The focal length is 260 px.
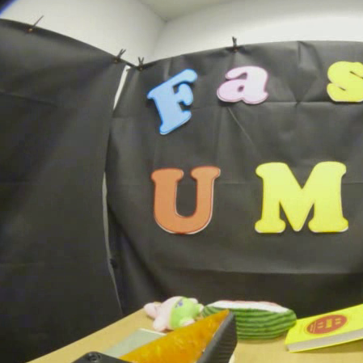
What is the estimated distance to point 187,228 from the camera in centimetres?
105.5

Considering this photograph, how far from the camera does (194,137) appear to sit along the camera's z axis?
1.094 metres

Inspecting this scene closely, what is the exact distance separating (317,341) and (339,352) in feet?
0.296

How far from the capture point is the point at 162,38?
5.171ft

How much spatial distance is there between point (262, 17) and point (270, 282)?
1.578 meters

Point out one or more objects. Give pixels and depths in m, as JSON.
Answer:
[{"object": "yellow book", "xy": [328, 326], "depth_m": 0.539}, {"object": "watermelon-slice plush", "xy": [254, 318], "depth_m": 0.628}]

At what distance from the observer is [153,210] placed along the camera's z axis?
114.7 centimetres

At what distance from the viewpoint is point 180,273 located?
104.1 cm

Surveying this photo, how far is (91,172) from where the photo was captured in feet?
3.933

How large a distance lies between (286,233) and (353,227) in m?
0.247

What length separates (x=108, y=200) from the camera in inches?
48.62

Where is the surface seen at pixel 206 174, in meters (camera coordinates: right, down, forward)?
(0.100, -0.032, 1.043)

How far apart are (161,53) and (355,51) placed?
45.76 inches

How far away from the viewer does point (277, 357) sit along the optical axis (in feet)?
1.720

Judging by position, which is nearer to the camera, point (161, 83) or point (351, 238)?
point (351, 238)

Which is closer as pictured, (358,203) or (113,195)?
(358,203)

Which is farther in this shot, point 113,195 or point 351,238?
point 113,195

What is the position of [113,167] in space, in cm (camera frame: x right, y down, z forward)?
(-34.0, -8.3, 123.2)
